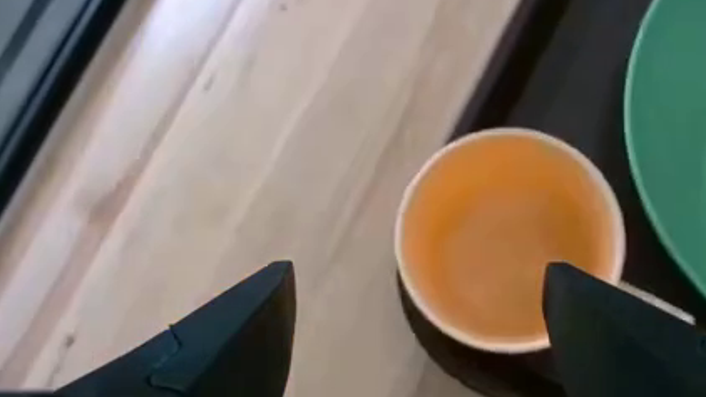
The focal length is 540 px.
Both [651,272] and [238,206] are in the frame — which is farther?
[238,206]

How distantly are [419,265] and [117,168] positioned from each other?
0.839ft

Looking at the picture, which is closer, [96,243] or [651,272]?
[651,272]

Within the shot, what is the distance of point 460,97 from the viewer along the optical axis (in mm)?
321

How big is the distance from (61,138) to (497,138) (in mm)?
340

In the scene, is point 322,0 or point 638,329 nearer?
point 638,329

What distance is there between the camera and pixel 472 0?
0.33 meters

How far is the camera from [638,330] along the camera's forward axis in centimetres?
7.4

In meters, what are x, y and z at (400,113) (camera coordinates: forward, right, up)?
(0.331, 0.030, 0.052)

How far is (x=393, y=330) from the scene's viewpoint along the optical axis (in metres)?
0.30

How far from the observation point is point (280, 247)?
33.8 centimetres

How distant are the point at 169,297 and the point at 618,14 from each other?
32.2cm

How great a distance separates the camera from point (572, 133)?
0.29m

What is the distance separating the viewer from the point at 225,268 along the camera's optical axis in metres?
0.35

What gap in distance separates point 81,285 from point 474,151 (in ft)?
0.96

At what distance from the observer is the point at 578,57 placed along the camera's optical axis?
0.30m

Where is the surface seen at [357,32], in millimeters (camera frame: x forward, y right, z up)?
(353, 3, 108)

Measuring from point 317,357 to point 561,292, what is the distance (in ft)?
0.78

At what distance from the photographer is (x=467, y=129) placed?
0.961ft

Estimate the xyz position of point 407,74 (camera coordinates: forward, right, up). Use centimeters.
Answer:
(33.5, 3.4, 7.7)

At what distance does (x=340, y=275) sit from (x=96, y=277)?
177 millimetres

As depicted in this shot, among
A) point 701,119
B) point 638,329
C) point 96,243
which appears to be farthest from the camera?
point 96,243

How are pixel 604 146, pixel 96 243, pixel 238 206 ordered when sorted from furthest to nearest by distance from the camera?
1. pixel 96 243
2. pixel 238 206
3. pixel 604 146
